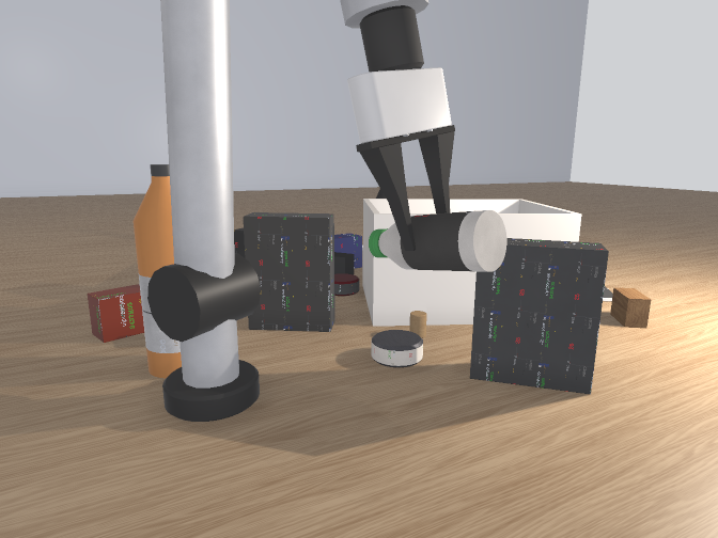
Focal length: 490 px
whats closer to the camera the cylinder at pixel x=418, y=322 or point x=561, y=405 point x=561, y=405
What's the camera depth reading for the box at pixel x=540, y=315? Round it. 0.68 meters
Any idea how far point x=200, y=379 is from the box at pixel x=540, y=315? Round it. 0.47 meters
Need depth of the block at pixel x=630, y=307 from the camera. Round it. 0.94 meters
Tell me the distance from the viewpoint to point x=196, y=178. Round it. 0.57 meters
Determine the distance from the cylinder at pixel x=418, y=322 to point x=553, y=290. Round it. 0.28 meters
